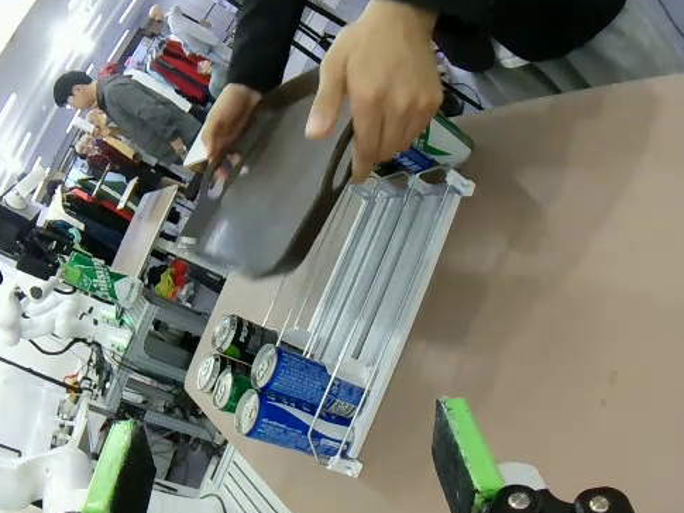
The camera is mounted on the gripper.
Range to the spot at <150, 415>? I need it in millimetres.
It's about 2680 mm away.
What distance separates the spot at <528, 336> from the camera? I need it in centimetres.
45.6 cm from the camera.
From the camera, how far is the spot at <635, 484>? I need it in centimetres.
I'd estimate 30.9 cm.
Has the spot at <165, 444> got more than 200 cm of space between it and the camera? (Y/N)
Y
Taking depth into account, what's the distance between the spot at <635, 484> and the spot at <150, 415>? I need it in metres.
I'd say 2.805 m.
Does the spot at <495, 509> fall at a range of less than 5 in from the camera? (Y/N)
Y
